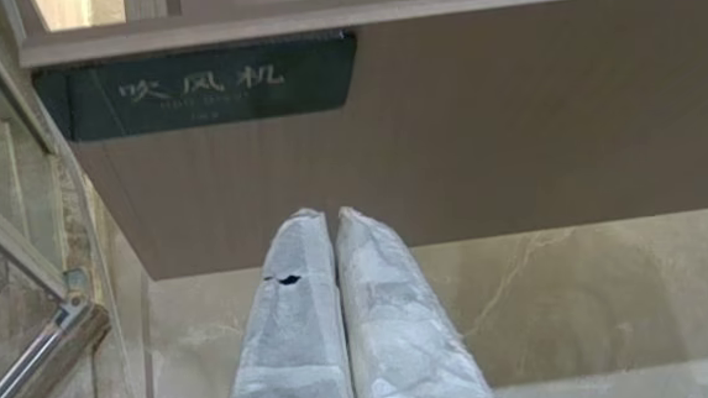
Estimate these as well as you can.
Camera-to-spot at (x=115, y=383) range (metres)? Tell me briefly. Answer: The spot at (x=115, y=383) sits about 0.632 m away.
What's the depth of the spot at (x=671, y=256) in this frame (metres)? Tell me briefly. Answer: Approximately 0.729 m.
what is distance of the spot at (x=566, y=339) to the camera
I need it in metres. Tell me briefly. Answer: About 0.692 m from the camera.
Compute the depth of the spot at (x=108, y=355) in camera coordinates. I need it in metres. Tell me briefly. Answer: About 0.640 m from the camera.
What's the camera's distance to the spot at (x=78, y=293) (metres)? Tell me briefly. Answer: Roughly 0.611 m.
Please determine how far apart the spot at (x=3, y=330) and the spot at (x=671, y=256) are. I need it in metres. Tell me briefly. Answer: ~0.568 m
